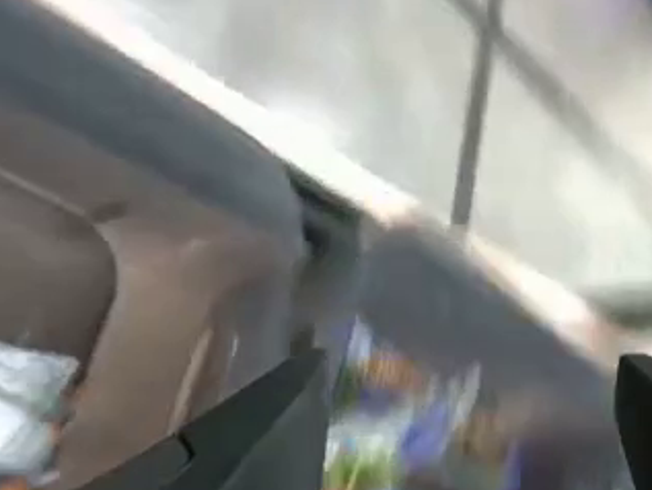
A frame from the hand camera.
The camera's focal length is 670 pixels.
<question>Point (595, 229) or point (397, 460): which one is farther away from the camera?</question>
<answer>point (595, 229)</answer>
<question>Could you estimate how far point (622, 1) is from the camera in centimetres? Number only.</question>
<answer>244</answer>
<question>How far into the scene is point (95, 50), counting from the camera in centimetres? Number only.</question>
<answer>23</answer>
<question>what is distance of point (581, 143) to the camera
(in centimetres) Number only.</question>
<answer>216</answer>
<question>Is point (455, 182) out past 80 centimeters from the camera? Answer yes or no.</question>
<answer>yes</answer>
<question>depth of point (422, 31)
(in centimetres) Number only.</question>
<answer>182</answer>
